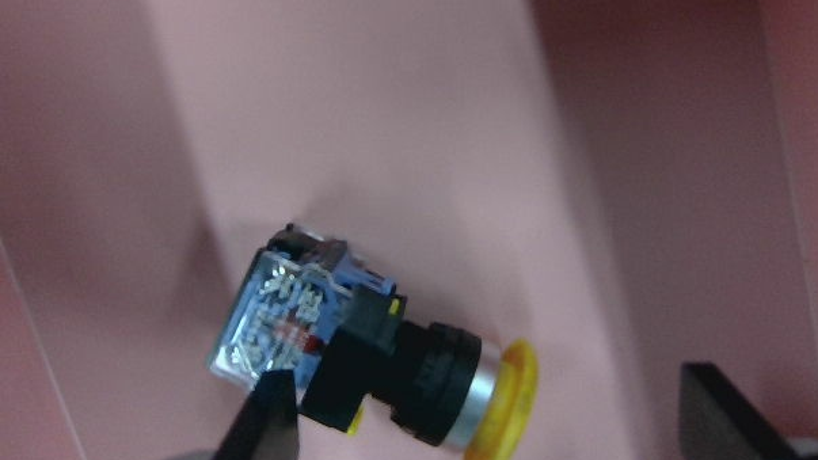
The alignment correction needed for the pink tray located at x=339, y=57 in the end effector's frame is 3.8 cm left and 8.2 cm up.
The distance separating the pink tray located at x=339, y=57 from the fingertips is 9.2 cm.
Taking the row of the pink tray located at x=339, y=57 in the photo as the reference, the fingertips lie below it.
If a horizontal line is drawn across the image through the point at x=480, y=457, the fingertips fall above it.
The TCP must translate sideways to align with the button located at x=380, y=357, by 2.5 cm left.
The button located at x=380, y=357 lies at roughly 15.1 cm from the camera.
